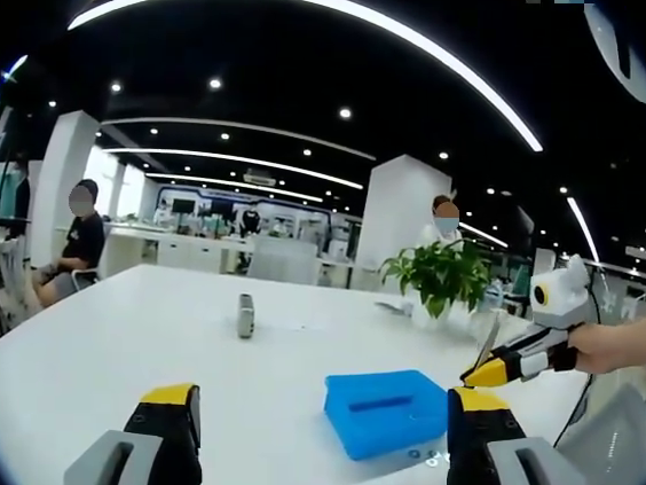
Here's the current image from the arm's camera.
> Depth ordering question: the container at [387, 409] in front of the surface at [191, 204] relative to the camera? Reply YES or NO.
YES
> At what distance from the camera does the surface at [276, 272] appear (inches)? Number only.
66.7
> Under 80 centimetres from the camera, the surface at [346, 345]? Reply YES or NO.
YES
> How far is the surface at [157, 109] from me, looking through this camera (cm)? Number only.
265.6
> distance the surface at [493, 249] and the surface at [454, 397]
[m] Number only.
5.645
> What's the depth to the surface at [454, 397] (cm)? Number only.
8.4
